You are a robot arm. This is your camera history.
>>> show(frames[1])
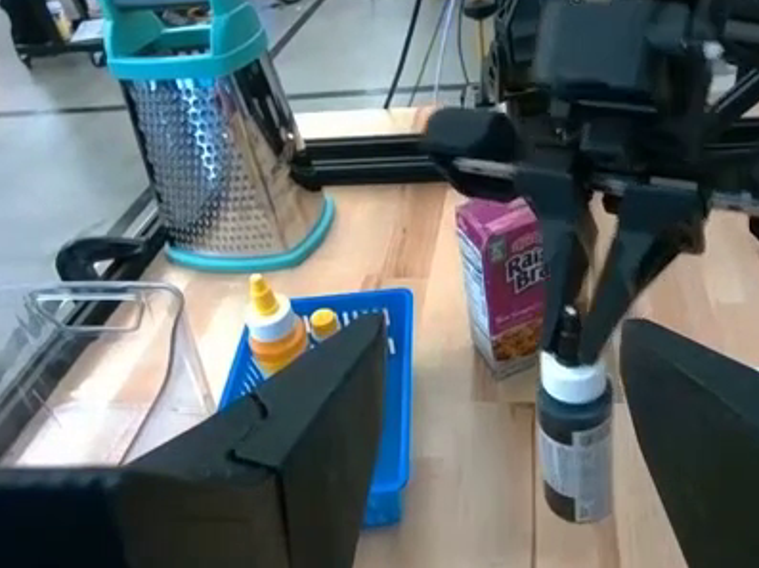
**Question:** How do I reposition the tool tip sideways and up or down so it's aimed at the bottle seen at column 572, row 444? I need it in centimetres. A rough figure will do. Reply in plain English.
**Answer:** The sideways and vertical offset from the gripper's axis to the bottle seen at column 572, row 444 is 4cm right and 12cm down.

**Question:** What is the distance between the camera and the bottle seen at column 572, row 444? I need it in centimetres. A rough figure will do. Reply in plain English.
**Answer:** The distance between the lens and the bottle seen at column 572, row 444 is 27cm.

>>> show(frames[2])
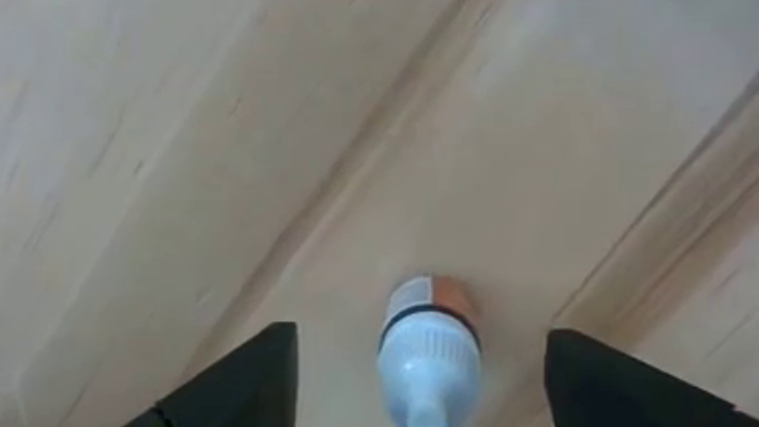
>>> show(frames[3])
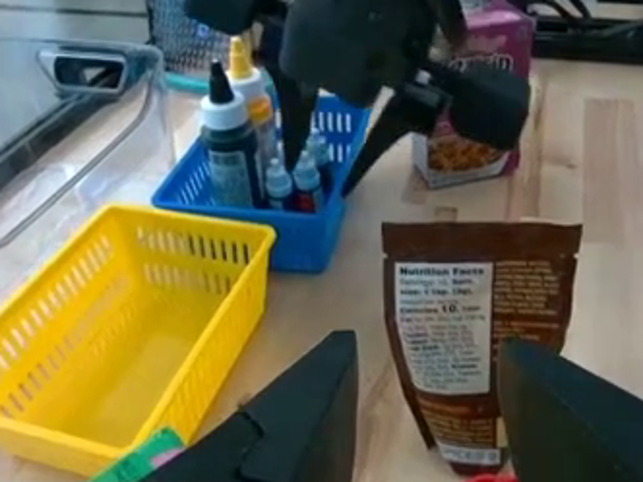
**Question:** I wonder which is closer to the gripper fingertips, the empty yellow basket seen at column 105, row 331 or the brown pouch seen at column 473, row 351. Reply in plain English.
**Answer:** Of the two candidates, the empty yellow basket seen at column 105, row 331 and the brown pouch seen at column 473, row 351, the one nearest the TCP is the brown pouch.

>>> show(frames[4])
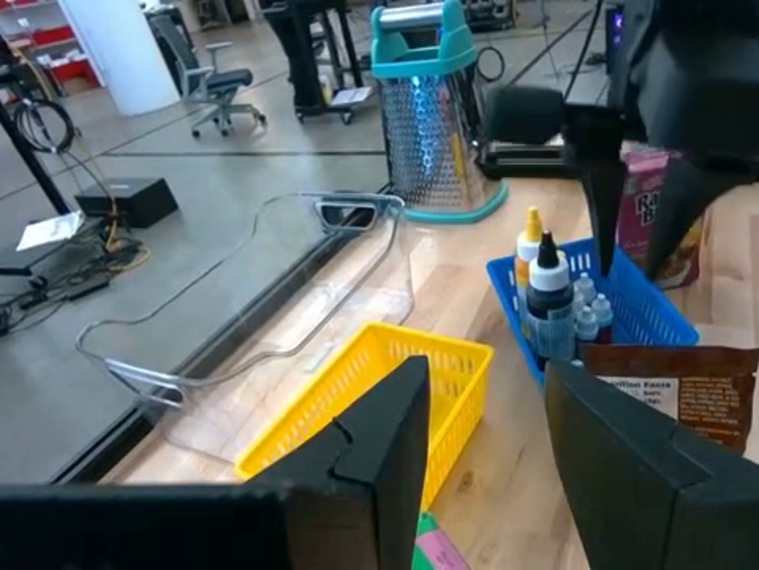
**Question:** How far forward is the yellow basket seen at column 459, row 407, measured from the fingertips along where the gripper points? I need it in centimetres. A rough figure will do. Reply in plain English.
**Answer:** Projected onto the approach axis, the distance from the fingertips to the yellow basket seen at column 459, row 407 comes to 18cm.

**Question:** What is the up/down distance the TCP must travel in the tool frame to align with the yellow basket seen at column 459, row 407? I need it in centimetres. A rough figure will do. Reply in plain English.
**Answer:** In the wrist camera image, the vertical offset of the yellow basket seen at column 459, row 407 from the gripper's pointing line is 12cm down.

